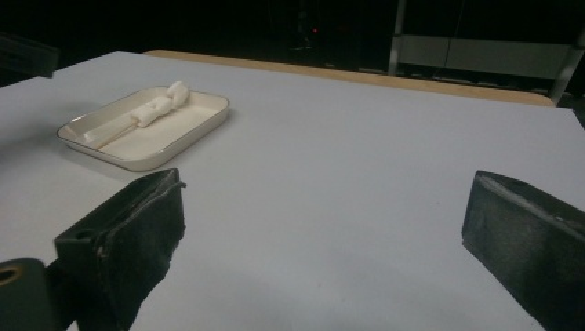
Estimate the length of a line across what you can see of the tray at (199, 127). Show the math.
Physical size ≈ 15.6 cm
Opposite edges: (90, 153), (221, 97)
Apparent size = √((221 − 90)² + (153 − 97)²) = 142 px
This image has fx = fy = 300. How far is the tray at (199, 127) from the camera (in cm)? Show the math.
Depth = focal length × physical size ÷ apparent size = 300 × 15.6 ÷ 142 = 33.0 cm
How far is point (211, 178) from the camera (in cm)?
27.3
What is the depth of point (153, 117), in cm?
36.7
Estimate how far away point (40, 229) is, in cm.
23.2
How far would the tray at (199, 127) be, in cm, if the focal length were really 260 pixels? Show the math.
Depth = focal length × physical size ÷ apparent size = 260 × 15.6 ÷ 142 = 28.6 cm
